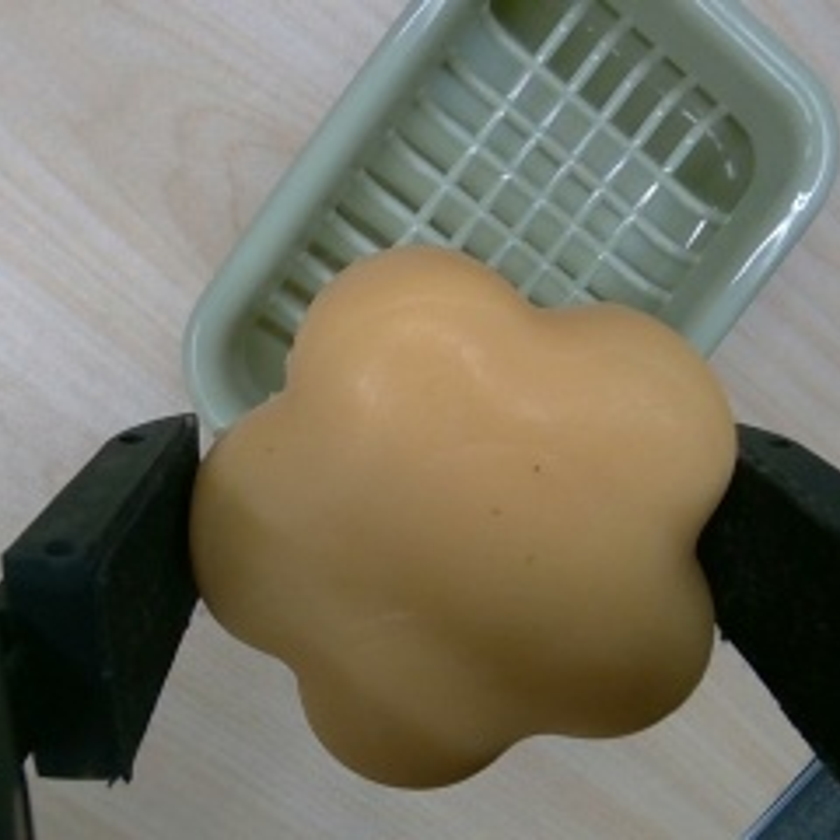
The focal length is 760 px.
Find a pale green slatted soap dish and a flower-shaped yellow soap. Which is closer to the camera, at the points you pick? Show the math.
Pale green slatted soap dish: at (582, 138), depth ≈ 16.1 cm
Flower-shaped yellow soap: at (456, 498), depth ≈ 6.9 cm
Depths: 6.9 < 16.1
Closer: flower-shaped yellow soap
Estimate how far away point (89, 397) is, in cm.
17.4
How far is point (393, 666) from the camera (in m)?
0.07
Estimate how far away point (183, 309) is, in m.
0.17
